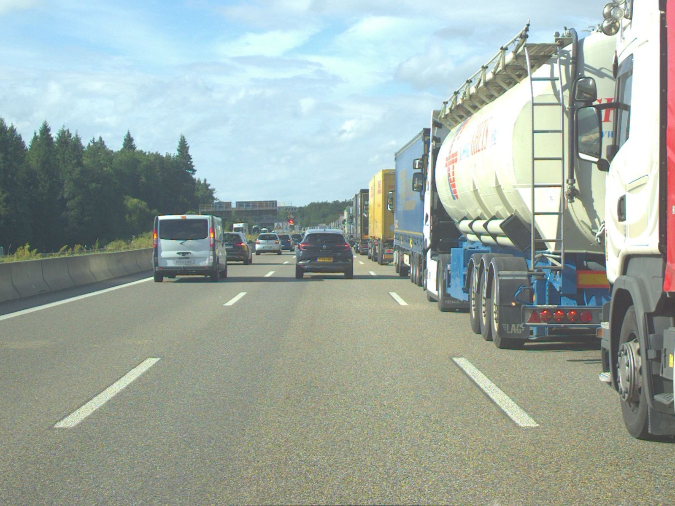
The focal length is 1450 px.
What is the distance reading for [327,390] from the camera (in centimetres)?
1371

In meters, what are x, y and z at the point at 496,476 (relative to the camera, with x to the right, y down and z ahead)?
(0.98, 1.37, 8.91)

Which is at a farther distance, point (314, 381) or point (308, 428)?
point (314, 381)

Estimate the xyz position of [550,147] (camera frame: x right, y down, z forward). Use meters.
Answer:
(2.40, -1.18, 16.23)

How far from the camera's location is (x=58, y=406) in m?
12.3

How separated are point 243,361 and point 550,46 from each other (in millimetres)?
5028

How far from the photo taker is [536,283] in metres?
17.9

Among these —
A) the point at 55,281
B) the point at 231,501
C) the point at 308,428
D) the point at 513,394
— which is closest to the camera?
the point at 231,501

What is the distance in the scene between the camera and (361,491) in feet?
27.5

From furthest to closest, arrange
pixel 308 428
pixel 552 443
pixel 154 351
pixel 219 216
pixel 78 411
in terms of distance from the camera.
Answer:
pixel 219 216 → pixel 154 351 → pixel 78 411 → pixel 308 428 → pixel 552 443

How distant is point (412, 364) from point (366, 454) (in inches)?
257

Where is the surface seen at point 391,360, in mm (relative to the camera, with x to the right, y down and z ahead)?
(632, 1257, 16987)

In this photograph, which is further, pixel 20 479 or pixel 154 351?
pixel 154 351

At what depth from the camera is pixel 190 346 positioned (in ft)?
61.6

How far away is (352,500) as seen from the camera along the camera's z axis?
320 inches

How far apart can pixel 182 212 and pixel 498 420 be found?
99.5 ft

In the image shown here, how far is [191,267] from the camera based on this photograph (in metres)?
40.9

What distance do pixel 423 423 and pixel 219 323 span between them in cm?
1240

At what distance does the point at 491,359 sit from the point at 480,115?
8199mm

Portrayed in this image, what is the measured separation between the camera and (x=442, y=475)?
29.3 ft

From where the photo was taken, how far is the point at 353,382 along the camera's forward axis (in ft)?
47.6

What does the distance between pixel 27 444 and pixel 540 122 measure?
7990 millimetres

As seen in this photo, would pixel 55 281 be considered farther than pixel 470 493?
Yes
